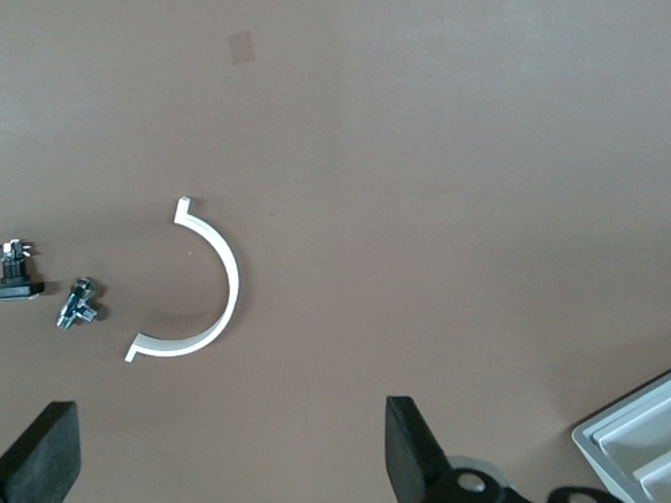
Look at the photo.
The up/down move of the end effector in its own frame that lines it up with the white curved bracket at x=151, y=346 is 11.8cm down.
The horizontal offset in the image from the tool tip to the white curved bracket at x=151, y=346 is 11.9cm left.
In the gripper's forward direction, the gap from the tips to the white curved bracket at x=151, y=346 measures 39.9cm.
